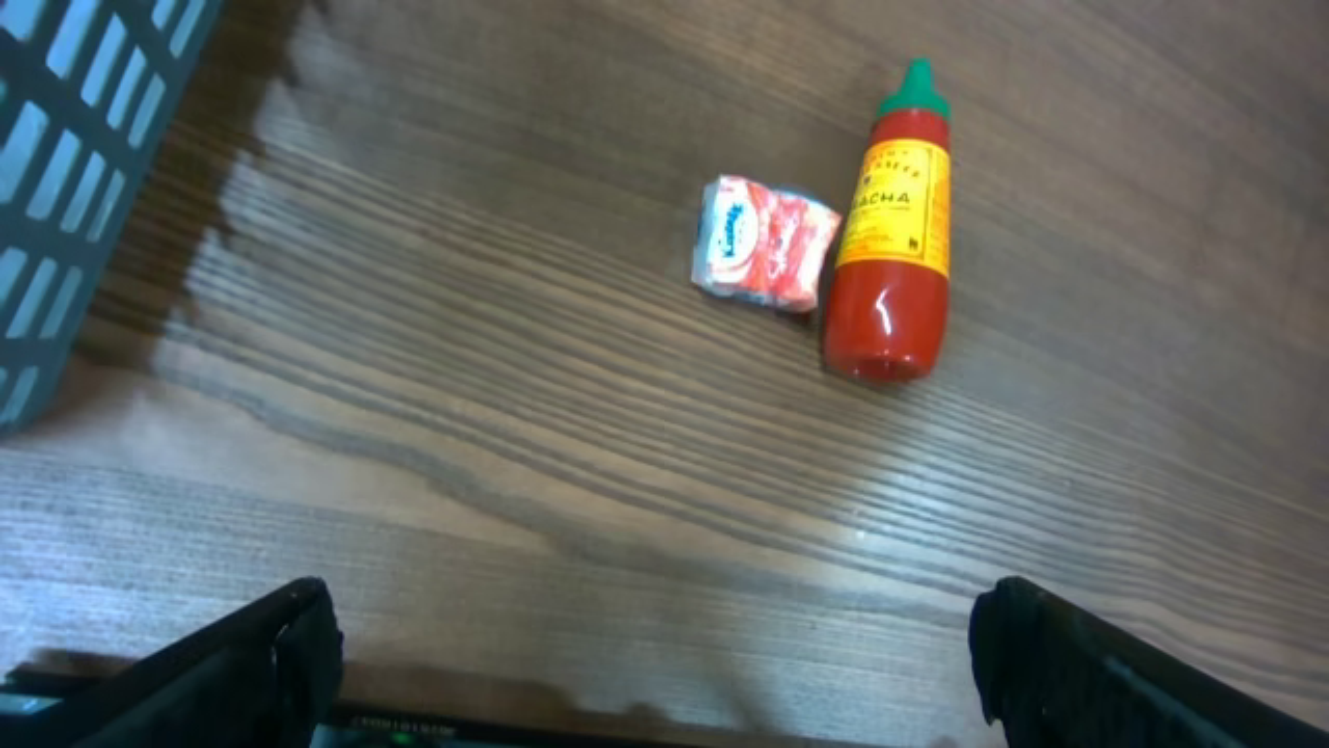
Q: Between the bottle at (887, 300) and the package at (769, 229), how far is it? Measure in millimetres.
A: 68
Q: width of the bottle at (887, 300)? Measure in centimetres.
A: 4.9
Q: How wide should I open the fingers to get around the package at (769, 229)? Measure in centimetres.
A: 6.4
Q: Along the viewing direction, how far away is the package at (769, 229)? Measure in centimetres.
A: 33.5
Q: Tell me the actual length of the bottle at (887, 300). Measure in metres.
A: 0.178
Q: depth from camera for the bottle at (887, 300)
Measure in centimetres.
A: 33.4
